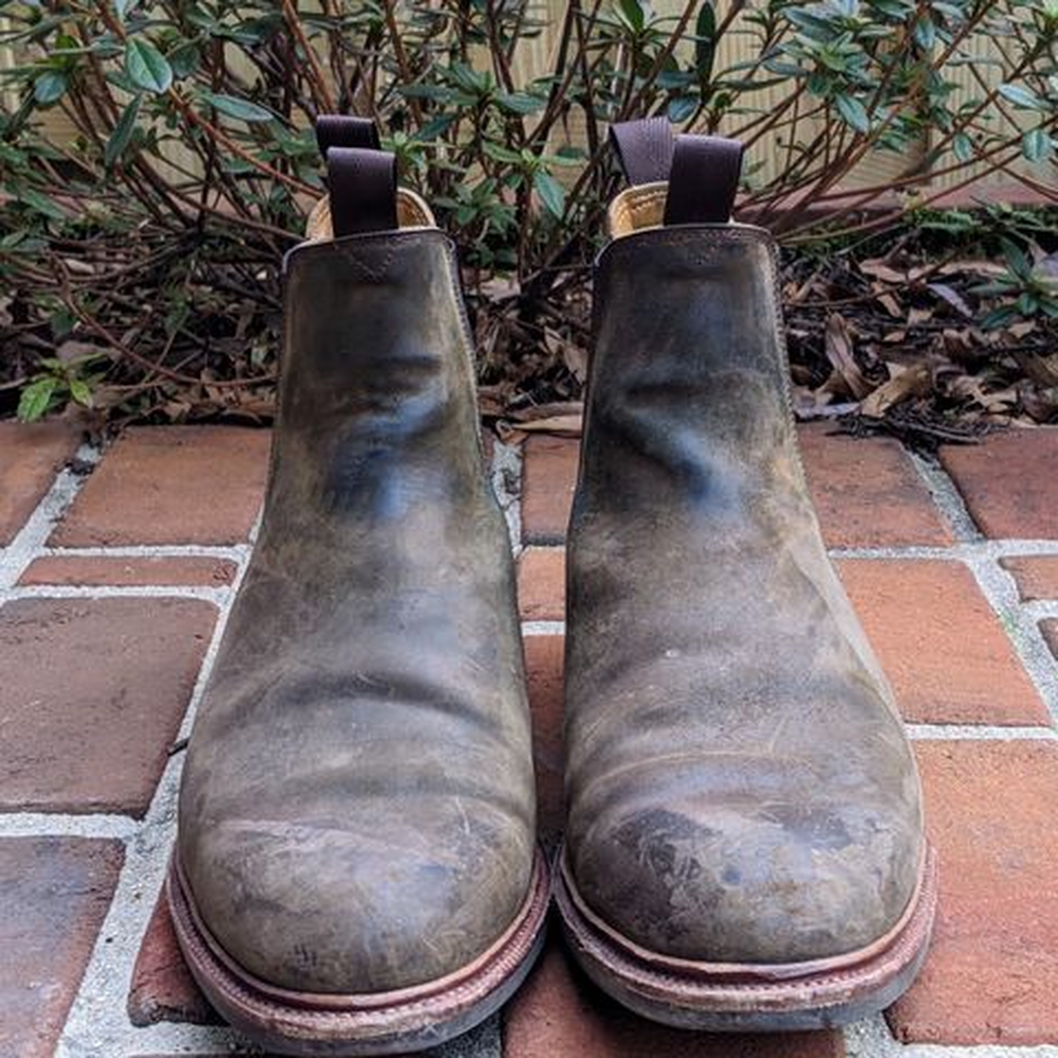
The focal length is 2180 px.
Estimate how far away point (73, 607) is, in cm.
88.7
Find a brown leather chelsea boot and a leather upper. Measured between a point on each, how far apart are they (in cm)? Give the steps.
Brown leather chelsea boot: at (717, 651), depth ≈ 69.0 cm
Leather upper: at (364, 653), depth ≈ 69.2 cm
Difference across the image ≈ 11.2 cm
Depth difference = 69.2 - 69.0 = 0.2 cm
Total distance = √(difference across the image² + depth difference²) = √(11.2² + 0.2²) = 11.2 cm
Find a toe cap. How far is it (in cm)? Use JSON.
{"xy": [358, 900], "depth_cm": 60.9}
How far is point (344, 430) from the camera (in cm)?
72.2
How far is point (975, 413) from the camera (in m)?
1.09
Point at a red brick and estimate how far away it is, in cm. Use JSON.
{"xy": [170, 488], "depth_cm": 100.8}
